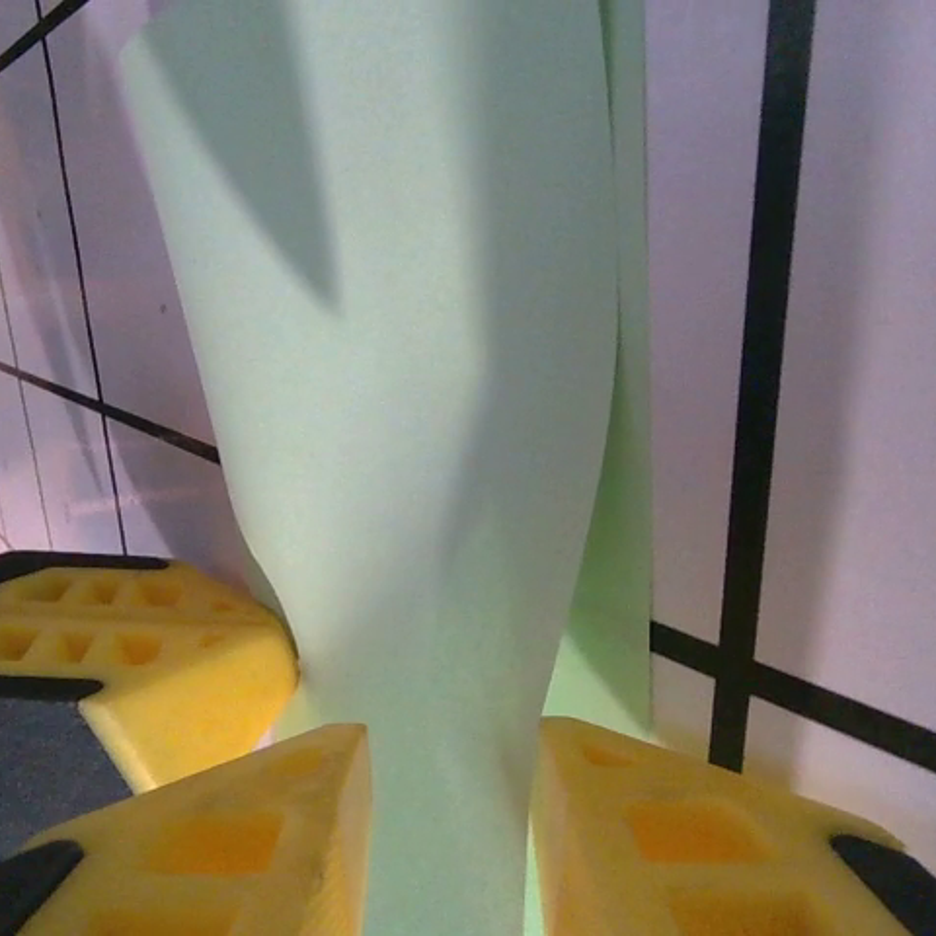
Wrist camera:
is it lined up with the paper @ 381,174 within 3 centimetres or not no
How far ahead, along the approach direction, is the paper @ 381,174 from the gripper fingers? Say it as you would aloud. four centimetres
